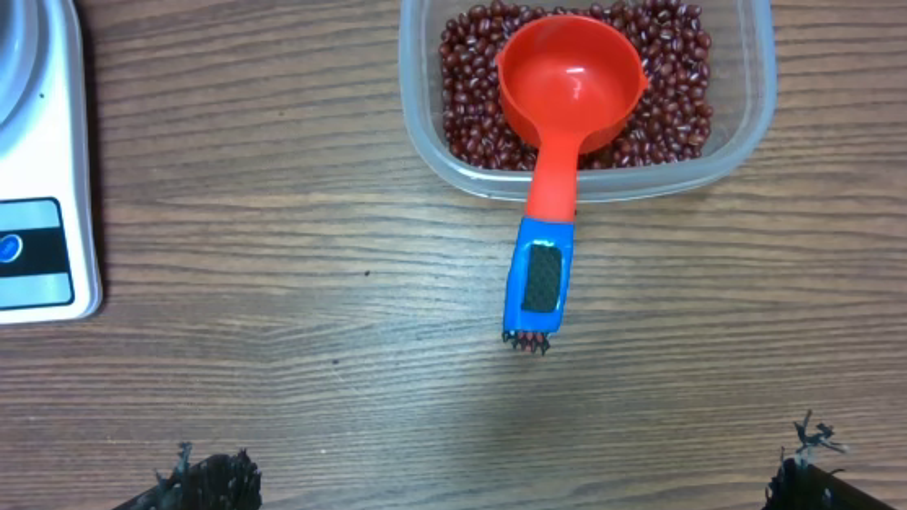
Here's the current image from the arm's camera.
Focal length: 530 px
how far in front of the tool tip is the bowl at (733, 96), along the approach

18.7 centimetres.

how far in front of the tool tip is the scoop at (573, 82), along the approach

20.7 centimetres.

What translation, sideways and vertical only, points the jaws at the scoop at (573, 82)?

Right 2.7 centimetres and up 5.7 centimetres.

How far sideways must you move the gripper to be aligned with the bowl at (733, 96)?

Right 9.9 centimetres.

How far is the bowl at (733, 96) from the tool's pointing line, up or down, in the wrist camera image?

Up 5.2 centimetres.

